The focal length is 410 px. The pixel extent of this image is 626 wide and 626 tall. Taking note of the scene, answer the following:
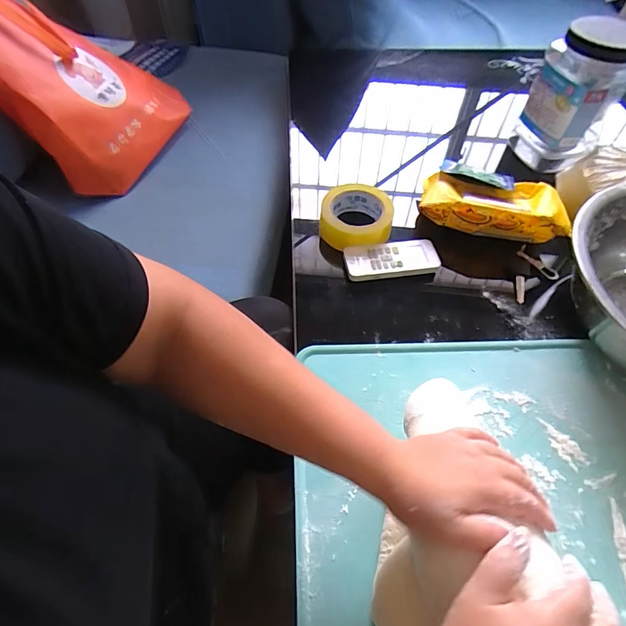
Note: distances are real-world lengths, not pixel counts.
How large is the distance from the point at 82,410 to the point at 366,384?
316 mm

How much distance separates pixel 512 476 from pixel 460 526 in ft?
0.23

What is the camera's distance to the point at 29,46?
2.172 ft

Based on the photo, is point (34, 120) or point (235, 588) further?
point (235, 588)

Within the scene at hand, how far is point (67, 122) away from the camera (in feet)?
2.23

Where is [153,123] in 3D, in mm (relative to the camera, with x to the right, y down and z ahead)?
(-311, -369, 790)

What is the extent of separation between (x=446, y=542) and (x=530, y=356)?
30.7 centimetres

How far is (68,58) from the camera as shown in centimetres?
70.5

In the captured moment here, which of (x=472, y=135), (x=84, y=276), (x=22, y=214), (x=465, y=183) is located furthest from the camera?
(x=472, y=135)

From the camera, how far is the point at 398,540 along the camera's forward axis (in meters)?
0.37

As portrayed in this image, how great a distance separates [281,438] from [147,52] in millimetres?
1166

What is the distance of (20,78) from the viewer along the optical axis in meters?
0.64

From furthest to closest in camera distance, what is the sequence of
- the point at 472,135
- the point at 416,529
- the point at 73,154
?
the point at 472,135, the point at 73,154, the point at 416,529

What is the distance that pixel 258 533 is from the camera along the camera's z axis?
2.684ft

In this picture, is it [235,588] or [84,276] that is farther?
[235,588]

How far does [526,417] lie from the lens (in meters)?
0.46

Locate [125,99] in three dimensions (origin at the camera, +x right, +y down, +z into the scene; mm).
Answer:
(-352, -401, 762)

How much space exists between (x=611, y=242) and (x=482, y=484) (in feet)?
1.53

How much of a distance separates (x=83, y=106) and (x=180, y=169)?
183 millimetres

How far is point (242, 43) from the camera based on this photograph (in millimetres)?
1160

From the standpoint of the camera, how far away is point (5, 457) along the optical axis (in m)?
0.19

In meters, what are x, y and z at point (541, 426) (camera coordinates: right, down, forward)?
(0.257, 0.128, 0.455)

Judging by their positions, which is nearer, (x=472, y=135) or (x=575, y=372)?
(x=575, y=372)
